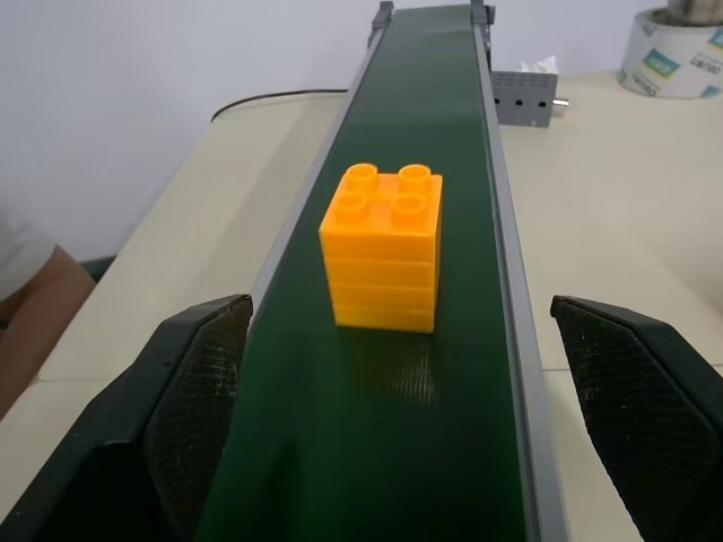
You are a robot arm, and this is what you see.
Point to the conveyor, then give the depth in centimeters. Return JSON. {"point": [420, 102], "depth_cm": 25.6}
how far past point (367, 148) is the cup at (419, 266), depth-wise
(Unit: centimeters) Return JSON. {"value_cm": null}
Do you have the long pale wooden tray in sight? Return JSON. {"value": false}
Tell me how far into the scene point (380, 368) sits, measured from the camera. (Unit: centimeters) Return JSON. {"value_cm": 11.7}
